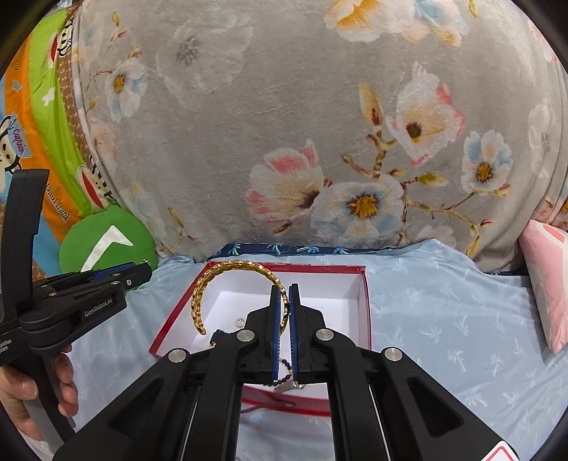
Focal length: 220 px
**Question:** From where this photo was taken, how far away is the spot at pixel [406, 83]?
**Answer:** 27.2 centimeters

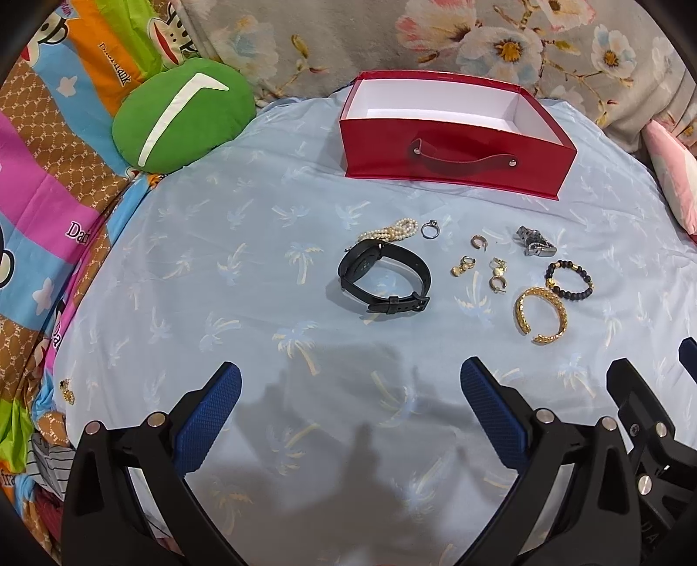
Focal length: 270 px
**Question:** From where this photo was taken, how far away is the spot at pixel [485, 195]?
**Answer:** 31.4 centimeters

